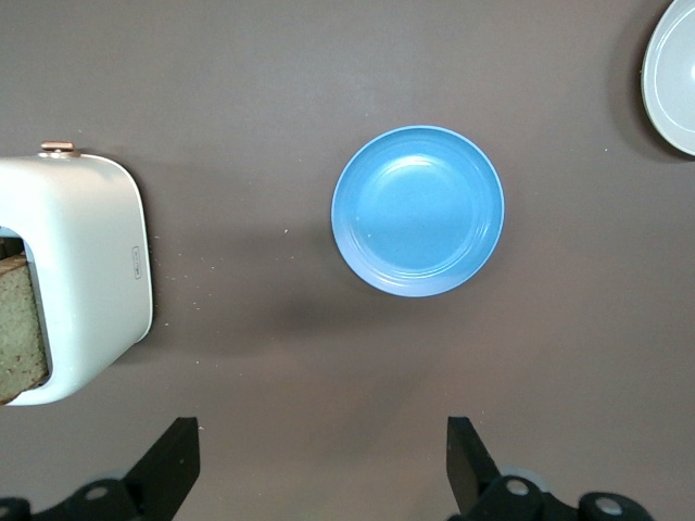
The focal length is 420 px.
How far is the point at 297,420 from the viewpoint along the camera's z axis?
22.74 inches

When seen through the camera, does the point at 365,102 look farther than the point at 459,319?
No

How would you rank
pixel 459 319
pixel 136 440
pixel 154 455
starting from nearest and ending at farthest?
pixel 154 455 → pixel 459 319 → pixel 136 440

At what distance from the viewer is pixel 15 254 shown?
35.9cm

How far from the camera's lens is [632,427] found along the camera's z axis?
591mm

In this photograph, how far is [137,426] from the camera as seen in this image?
0.575 metres

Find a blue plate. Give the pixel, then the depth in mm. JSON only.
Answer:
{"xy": [418, 211], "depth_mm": 499}

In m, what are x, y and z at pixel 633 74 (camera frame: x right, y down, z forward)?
(0.319, -0.216, 0.471)

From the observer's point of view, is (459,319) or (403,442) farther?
(403,442)

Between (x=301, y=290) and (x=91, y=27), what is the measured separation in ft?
1.207

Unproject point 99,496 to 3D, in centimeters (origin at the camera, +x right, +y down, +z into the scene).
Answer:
(-6.1, 5.6, 10.0)

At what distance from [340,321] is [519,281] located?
0.765 ft

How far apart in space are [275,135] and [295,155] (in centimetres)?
3.2

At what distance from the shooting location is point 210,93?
1.533 ft

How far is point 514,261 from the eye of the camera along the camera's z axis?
52.4 centimetres

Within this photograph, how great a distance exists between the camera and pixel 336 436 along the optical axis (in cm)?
58.6

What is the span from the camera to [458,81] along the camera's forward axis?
0.469 meters

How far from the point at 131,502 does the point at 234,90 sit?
45.1cm

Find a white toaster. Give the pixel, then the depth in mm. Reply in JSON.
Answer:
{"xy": [76, 282], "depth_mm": 369}
